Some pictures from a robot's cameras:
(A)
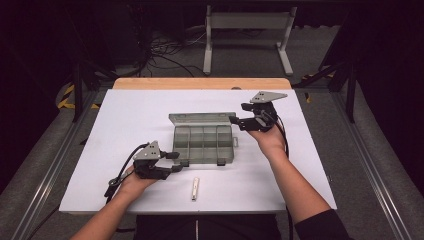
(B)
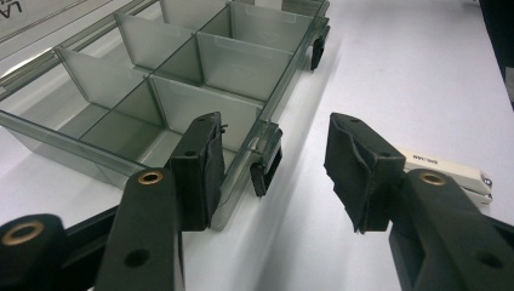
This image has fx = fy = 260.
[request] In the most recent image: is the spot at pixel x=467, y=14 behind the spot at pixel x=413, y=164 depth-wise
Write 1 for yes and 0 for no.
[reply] 1
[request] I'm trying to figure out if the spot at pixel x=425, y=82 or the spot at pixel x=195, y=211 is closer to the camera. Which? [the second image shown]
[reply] the spot at pixel x=195, y=211
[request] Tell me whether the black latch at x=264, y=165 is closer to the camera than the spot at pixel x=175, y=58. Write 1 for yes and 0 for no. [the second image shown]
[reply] 1
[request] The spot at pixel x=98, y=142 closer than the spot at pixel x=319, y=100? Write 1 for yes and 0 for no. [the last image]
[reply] 1
